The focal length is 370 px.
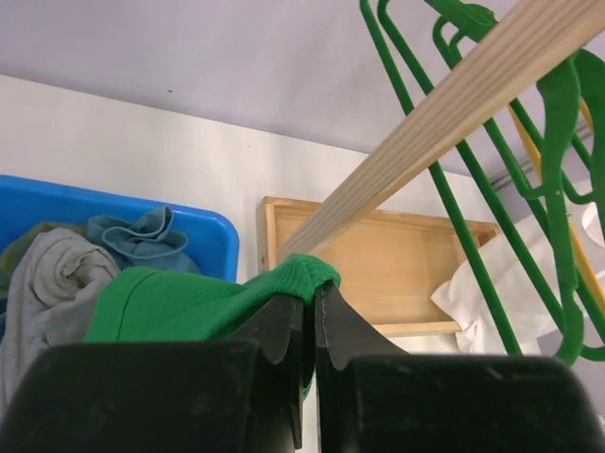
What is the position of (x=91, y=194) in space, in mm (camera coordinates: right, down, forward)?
(-259, -39, 438)

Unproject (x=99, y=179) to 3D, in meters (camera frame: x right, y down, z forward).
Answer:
(-0.327, -0.075, 0.576)

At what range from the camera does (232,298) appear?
138 millimetres

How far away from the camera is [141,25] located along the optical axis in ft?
1.748

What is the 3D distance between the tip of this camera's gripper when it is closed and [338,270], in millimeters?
540

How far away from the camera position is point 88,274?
394 millimetres

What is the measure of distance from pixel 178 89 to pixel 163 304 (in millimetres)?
588

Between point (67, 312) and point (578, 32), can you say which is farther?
point (67, 312)

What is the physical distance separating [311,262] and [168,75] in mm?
606

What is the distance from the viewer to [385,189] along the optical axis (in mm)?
346

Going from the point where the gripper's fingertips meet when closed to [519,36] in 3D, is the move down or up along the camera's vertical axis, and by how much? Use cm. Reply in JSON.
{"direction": "up", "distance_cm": 13.8}

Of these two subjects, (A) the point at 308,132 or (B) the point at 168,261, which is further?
(A) the point at 308,132

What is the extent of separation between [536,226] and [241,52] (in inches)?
23.06

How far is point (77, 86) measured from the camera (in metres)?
0.619

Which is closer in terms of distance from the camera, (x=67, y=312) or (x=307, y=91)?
(x=67, y=312)

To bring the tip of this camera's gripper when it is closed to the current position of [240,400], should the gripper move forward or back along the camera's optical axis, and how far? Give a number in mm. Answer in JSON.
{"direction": "back", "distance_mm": 115}

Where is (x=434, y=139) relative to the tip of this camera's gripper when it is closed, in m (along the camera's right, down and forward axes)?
(0.099, -0.089, 0.141)

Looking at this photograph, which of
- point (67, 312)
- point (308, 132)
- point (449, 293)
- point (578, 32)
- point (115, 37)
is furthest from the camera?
point (308, 132)

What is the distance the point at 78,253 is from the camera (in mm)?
393

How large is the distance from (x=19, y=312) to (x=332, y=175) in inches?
22.42

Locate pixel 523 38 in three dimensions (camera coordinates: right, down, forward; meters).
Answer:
(0.133, -0.117, 0.225)

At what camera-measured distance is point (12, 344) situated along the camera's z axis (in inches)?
15.09

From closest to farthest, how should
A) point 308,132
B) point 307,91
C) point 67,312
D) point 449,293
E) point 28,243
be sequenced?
point 67,312, point 28,243, point 307,91, point 449,293, point 308,132

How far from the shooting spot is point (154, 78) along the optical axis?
62.2cm

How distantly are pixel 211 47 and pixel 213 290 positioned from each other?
539 millimetres

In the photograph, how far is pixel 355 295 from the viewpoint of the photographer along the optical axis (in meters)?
0.668

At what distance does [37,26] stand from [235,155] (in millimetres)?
342
